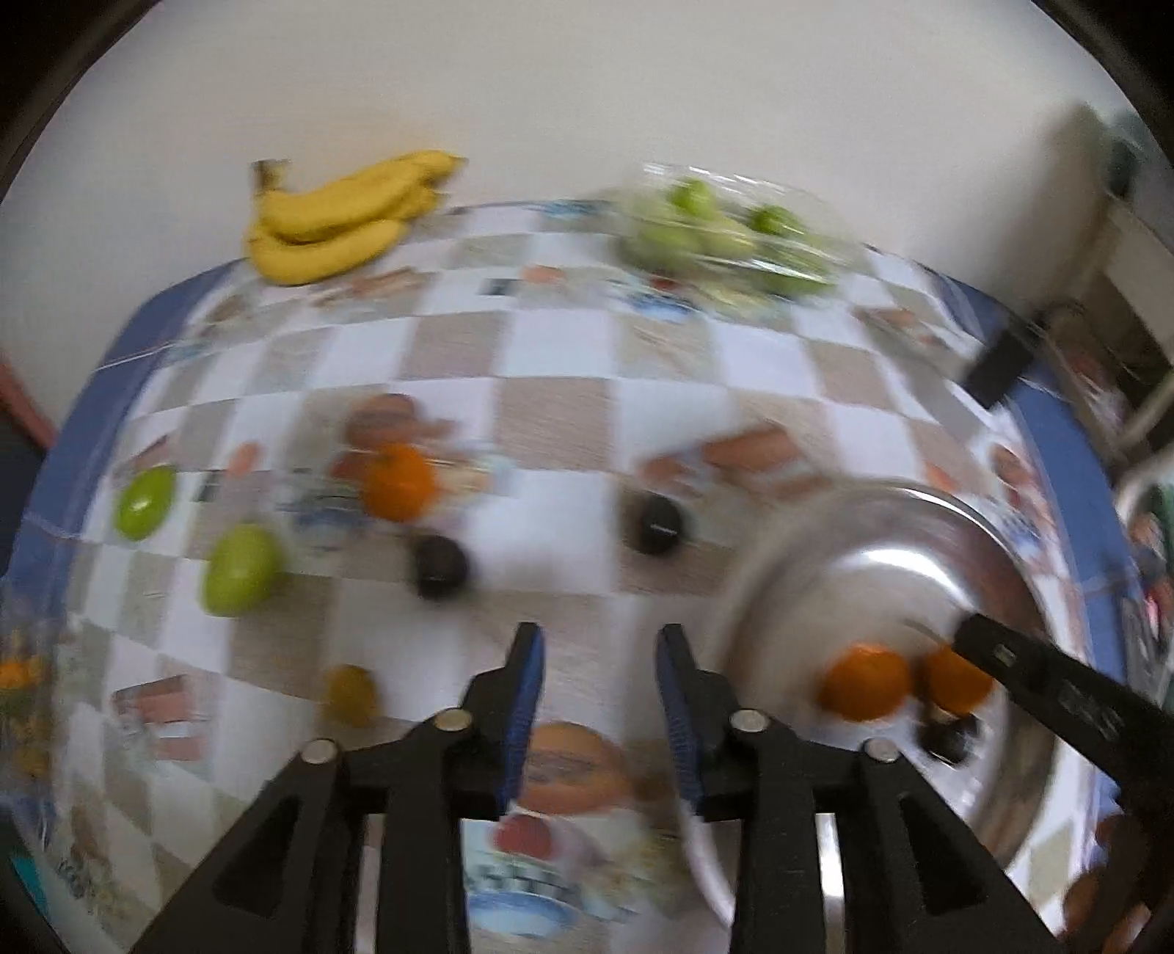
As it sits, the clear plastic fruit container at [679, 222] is 2 inches tall.
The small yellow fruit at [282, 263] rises 2 inches from the table.
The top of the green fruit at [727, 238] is 2 inches above the table.
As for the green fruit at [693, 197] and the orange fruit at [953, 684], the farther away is the green fruit.
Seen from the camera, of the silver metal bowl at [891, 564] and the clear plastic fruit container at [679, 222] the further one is the clear plastic fruit container.
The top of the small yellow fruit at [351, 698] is 1 inch above the table.
